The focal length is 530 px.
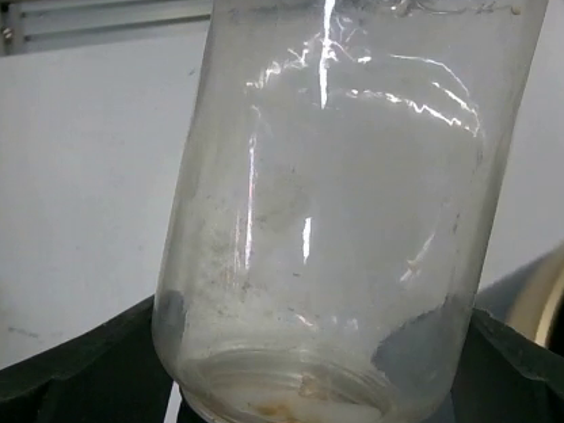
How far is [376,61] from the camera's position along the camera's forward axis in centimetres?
11.9

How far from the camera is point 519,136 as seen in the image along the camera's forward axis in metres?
0.540

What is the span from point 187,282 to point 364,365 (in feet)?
0.139

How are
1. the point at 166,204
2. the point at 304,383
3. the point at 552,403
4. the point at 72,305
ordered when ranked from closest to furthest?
the point at 552,403, the point at 304,383, the point at 72,305, the point at 166,204

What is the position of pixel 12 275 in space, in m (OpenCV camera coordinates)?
(-0.214, 0.052, 0.443)

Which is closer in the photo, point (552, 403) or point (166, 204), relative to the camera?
point (552, 403)

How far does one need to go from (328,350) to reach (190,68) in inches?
18.38

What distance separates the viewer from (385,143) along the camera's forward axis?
4.54 inches

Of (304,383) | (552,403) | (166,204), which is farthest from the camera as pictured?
(166,204)

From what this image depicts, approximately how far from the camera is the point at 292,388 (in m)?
0.106

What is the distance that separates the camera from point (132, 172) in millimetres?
487

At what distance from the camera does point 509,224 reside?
19.63 inches

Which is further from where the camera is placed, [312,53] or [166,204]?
[166,204]

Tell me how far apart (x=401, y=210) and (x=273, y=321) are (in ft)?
0.119

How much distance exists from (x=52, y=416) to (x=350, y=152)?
74 millimetres

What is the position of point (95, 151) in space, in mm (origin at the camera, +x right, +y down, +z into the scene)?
(-165, -53, 492)

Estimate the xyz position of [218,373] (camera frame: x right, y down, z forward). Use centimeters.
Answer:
(-1.3, 3.3, 10.9)

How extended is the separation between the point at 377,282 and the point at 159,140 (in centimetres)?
41.9

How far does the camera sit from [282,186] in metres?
0.115

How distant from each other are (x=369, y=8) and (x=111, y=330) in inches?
3.54

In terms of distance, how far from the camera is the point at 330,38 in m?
0.121

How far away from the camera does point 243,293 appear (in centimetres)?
11.3

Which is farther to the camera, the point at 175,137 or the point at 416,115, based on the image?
the point at 175,137
